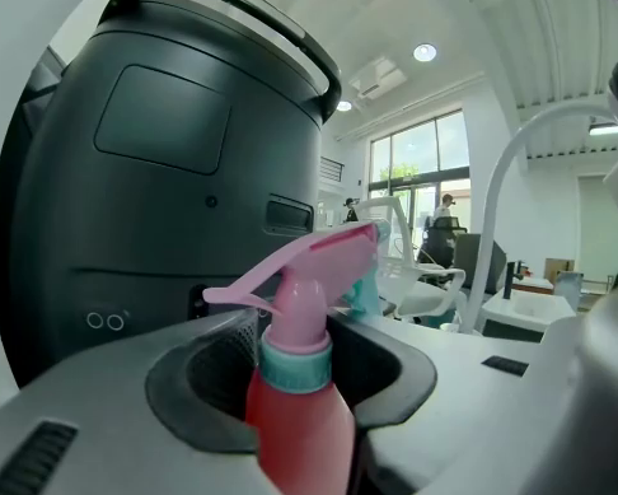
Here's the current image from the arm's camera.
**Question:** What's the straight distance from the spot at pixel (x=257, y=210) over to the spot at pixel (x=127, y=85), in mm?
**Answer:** 242 mm

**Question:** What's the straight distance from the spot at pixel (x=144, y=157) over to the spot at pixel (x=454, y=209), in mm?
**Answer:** 5857 mm

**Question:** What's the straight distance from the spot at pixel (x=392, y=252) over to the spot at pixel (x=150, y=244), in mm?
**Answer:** 1008 mm

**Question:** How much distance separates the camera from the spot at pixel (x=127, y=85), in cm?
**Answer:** 11.7 cm

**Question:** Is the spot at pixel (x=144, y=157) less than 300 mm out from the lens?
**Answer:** yes

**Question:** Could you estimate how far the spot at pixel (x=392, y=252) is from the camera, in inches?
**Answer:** 38.5 in

